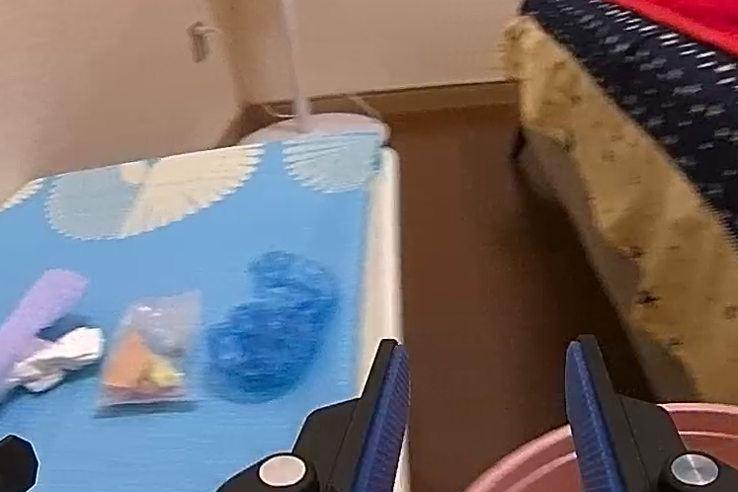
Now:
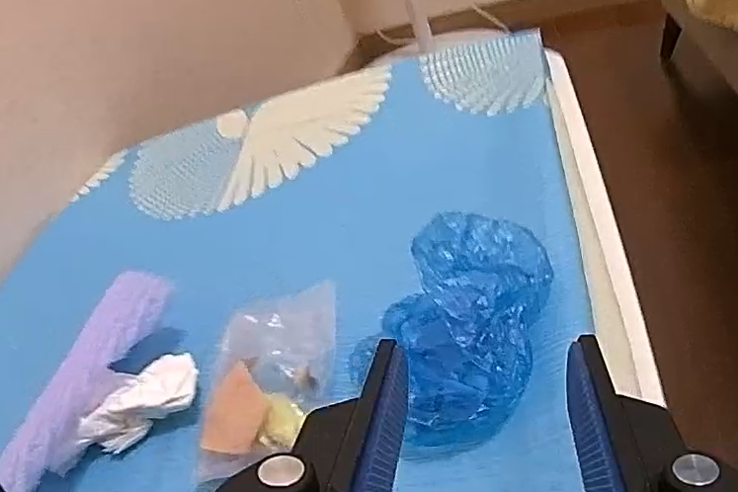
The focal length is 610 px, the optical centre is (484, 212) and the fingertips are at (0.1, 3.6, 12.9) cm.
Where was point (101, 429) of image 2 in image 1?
[28, 372]
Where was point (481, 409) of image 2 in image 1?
[282, 369]
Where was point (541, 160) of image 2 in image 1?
[350, 228]
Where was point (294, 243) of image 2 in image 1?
[175, 266]
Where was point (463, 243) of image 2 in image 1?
[283, 270]
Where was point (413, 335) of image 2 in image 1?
[248, 325]
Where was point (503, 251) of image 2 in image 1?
[309, 279]
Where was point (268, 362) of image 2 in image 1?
[153, 334]
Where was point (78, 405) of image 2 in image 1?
[15, 354]
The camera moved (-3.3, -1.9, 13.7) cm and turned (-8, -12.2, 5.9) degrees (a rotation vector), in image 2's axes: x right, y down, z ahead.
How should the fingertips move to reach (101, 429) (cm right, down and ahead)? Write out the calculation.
Same point in image 1: (28, 372)
Lens distortion: too large to triangulate
Estimated depth ≈ 22.7 cm
Right of the camera ≈ -17.7 cm
Down from the camera ≈ 10.0 cm
Offset = (right, down, depth) - fingertips = (-17.7, 10.0, 22.7) - (0.1, 3.6, 12.9) = (-17.8, 6.4, 9.8) cm
Is that point where the fingertips would close? no
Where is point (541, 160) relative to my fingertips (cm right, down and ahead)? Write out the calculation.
Same point in image 1: (350, 228)
Lens distortion: small
Corrected for the turn = (350, 228) rotated by (8, 12.2, -5.9) degrees = (480, 150)
Disparity in x = 480 - 541 = -61 px
Pixels from centre = 480 - 484 = -4 px
Depth = (focal length × move right - pixels from centre × move ahead) / disparity = (610 × (-3.3) - (-4) × 13.7) / (-61) = (-2013 - (-54.8)) / (-61) = -1958.2 / (-61) = 32.1 cm
Right of the camera = (x - centre x) × depth / focal length = (541 - 484) × 32.1 / 610 = 3.0 cm
Down from the camera = (y - centre y) × depth / focal length = (160 - 212) × 32.1 / 610 = -2.7 cm
Offset = (right, down, depth) - fingertips = (3.0, -2.7, 32.1) - (0.1, 3.6, 12.9) = (2.9, -6.3, 19.2) cm
Is that point where the fingertips would close? no
